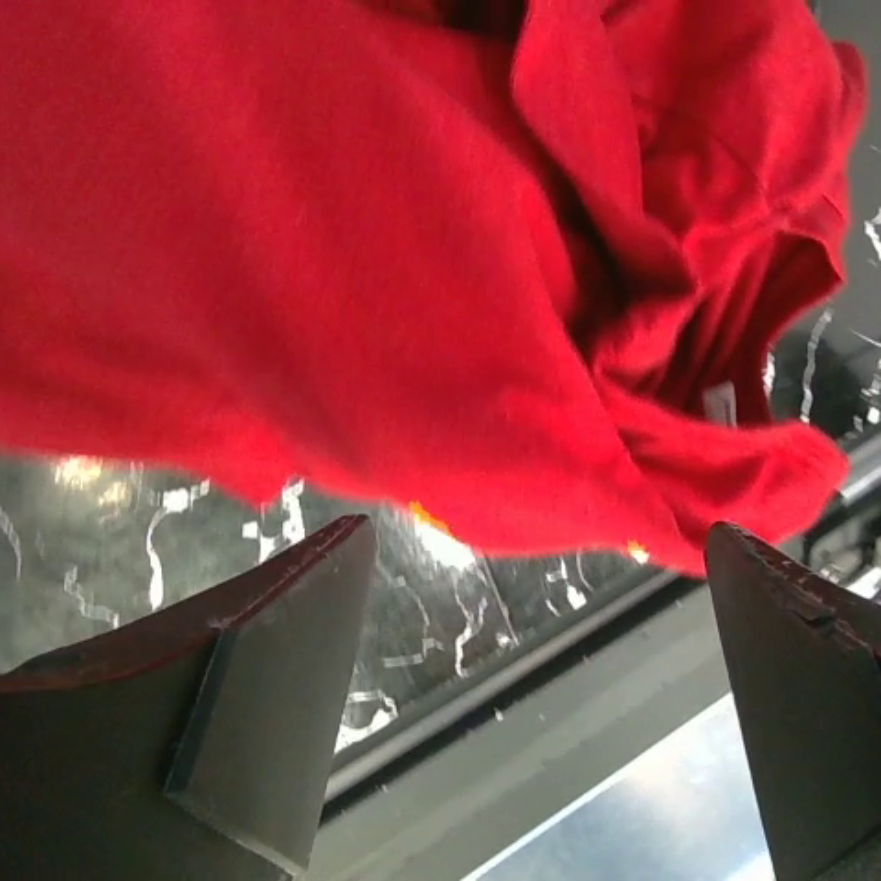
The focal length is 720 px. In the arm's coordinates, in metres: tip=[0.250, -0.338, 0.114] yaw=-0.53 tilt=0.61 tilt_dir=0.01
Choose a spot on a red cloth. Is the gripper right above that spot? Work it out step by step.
Red cloth: at (439, 256)
Spot straight below the gripper: (488, 482)
Offset right in the image ≈ -0.005 m
Offset up in the image ≈ 0.052 m
Image right, in the arm's axes = (cos(yaw), sin(yaw)) = (cos(-0.53), sin(-0.53)) = (0.863, -0.506)
Image up, in the arm's axes = (-sin(yaw), cos(yaw)) = (0.506, 0.863)
Move = offset right × image right + offset up × image up = -0.005 × (0.863, -0.506) + 0.052 × (0.506, 0.863) = (0.022, 0.047) m
Goal = tip + move = (0.250, -0.338) + (0.022, 0.047) = (0.272, -0.291) m
Distance to move = √(0.022² + 0.047²) = 0.052 m
Lined up (within 0.02 m)? 0.052 ≥ 0.02, so no
